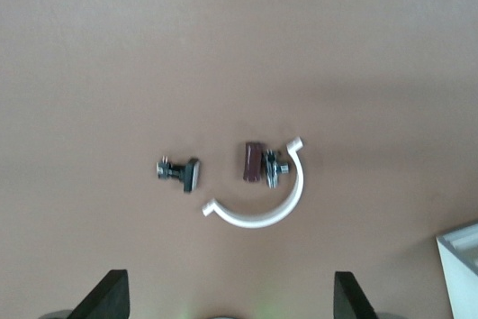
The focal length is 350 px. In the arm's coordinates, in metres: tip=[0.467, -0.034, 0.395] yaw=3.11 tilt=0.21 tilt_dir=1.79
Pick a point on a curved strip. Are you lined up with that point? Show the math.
Curved strip: at (248, 222)
Spot straight below the gripper: (232, 125)
Offset right in the image ≈ 0.021 m
Offset up in the image ≈ -0.162 m
Image right, in the arm's axes = (cos(yaw), sin(yaw)) = (cos(3.11), sin(3.11)) = (-1.000, 0.032)
Image up, in the arm's axes = (-sin(yaw), cos(yaw)) = (-0.032, -1.000)
Move = offset right × image right + offset up × image up = 0.021 × (-1.000, 0.032) + (-0.162) × (-0.032, -1.000) = (-0.016, 0.163) m
New position = tip + move = (0.467, -0.034) + (-0.016, 0.163) = (0.451, 0.129) m
Length of the move = √((-0.016)² + 0.163²) = 0.164 m
Lined up (within 0.02 m)? 0.164 ≥ 0.02, so no
